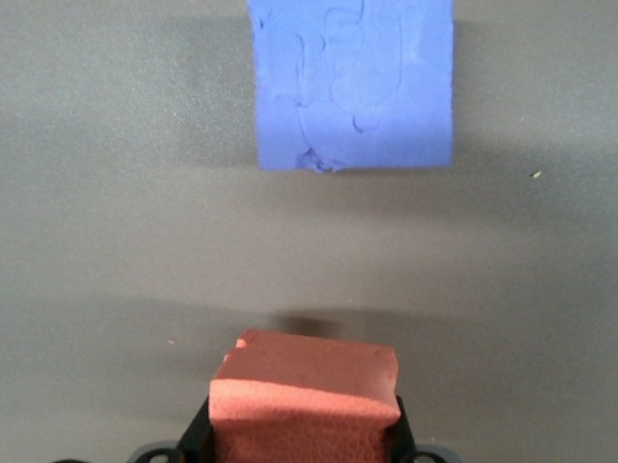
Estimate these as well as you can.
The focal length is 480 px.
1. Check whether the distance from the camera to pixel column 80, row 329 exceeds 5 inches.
yes
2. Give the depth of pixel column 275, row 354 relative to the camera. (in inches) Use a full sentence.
The z-distance from the camera to pixel column 275, row 354 is 6.6 inches.
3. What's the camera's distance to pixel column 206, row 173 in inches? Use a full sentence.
Measured from the camera, pixel column 206, row 173 is 8.4 inches away.
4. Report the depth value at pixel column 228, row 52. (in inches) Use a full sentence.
Looking through the camera, pixel column 228, row 52 is about 8.0 inches away.
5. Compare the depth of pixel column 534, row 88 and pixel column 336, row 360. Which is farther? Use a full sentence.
Of the pair pixel column 534, row 88 and pixel column 336, row 360, the one farther out is pixel column 534, row 88.
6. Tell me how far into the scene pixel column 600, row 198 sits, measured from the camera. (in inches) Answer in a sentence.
The distance between the camera and pixel column 600, row 198 comes out to 8.1 inches.
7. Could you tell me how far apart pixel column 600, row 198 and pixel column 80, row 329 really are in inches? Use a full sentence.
Between pixel column 600, row 198 and pixel column 80, row 329, the distance is 9.7 inches.
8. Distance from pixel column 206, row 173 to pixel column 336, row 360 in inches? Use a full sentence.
A string stretched from pixel column 336, row 360 to pixel column 206, row 173 would measure 3.9 inches.
